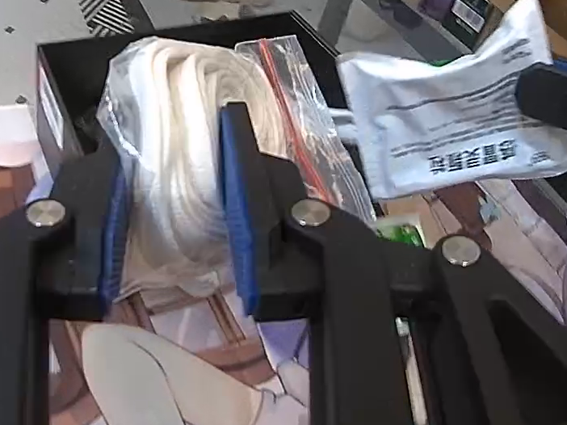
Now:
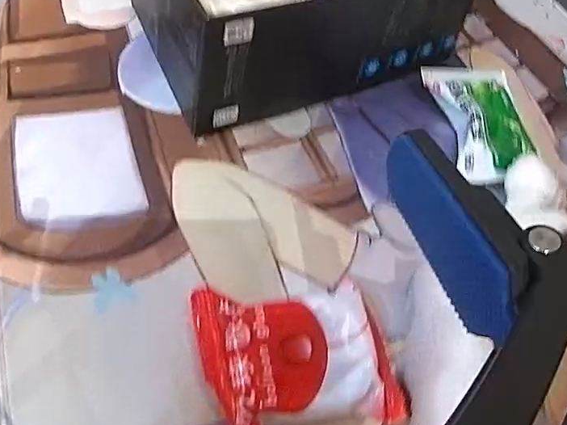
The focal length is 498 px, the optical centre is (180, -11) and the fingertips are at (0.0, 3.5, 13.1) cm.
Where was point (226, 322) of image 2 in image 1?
out of view
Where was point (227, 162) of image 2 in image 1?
[135, 325]
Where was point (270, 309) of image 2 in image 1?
out of view
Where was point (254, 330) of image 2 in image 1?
out of view
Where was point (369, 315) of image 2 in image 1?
out of view
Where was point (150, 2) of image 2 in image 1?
[57, 155]
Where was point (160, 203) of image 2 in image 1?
[71, 367]
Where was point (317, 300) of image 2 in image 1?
out of view
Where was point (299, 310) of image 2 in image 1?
out of view
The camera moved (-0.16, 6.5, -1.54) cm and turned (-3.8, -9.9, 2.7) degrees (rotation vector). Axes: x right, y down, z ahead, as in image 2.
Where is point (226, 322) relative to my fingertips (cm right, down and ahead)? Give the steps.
Match in image 1: out of view, so can't triangulate
Depth by eye ~ 13.8 cm
Right of the camera ~ 1.5 cm
Down from the camera ~ 11.1 cm
From the fingertips = (right, down, depth) - fingertips = (1.5, 11.1, 13.8) - (0.0, 3.5, 13.1) = (1.5, 7.6, 0.7) cm
Between the fingers? no
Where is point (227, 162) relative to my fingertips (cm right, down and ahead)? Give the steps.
Match in image 1: (135, 325)
Lens distortion: too large to triangulate
Depth by eye ~ 22.2 cm
Right of the camera ~ 2.2 cm
Down from the camera ~ 8.1 cm
From the fingertips = (right, down, depth) - fingertips = (2.2, 8.1, 22.2) - (0.0, 3.5, 13.1) = (2.2, 4.6, 9.1) cm
Between the fingers? no
